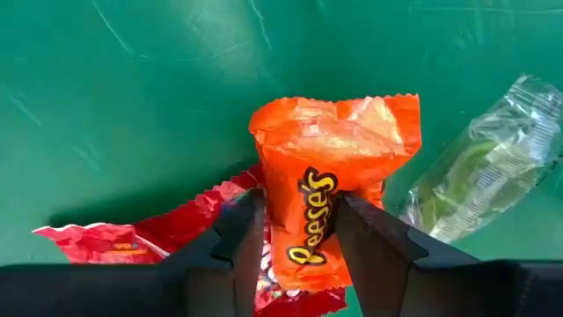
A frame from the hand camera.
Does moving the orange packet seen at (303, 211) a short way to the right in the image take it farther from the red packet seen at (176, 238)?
yes

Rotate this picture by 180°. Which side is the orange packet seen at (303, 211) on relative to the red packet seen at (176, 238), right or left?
left

